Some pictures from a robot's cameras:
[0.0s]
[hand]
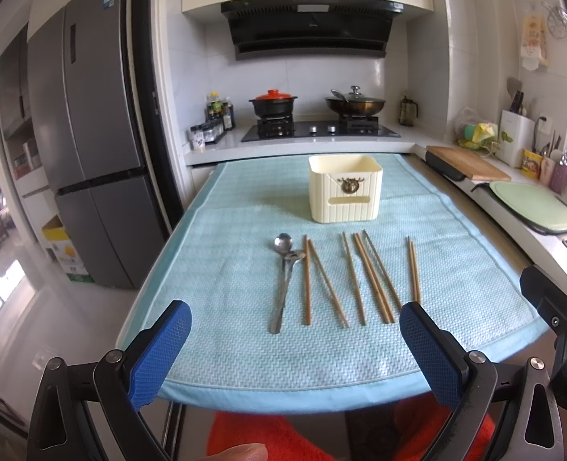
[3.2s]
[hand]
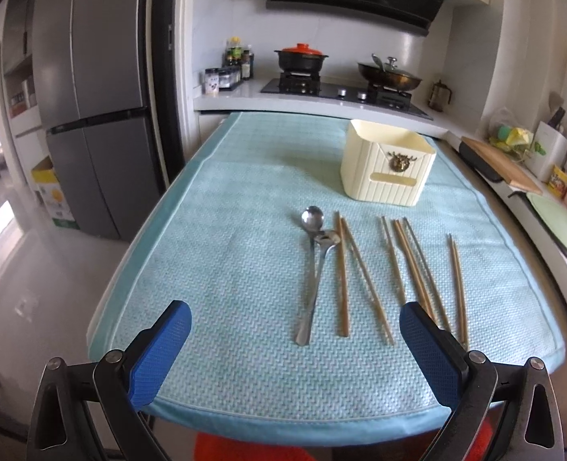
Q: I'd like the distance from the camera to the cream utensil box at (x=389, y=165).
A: 40.5 centimetres
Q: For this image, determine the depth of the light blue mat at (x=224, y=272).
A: 32.6 centimetres
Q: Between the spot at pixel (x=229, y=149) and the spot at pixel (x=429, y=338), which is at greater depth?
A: The spot at pixel (x=229, y=149)
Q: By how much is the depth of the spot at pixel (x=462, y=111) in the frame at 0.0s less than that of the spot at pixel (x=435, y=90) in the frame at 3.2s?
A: 17.4 centimetres
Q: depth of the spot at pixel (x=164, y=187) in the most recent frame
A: 103.6 centimetres
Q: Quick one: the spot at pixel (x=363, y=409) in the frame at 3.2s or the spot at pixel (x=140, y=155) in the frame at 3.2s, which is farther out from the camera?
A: The spot at pixel (x=140, y=155) in the frame at 3.2s
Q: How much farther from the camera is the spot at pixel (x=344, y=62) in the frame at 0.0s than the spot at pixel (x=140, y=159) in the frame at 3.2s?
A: 29.9 centimetres
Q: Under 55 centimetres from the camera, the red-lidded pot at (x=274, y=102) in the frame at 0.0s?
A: No
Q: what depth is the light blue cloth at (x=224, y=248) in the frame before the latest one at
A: 53.1 centimetres
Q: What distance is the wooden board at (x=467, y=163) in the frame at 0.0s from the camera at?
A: 67.4 centimetres
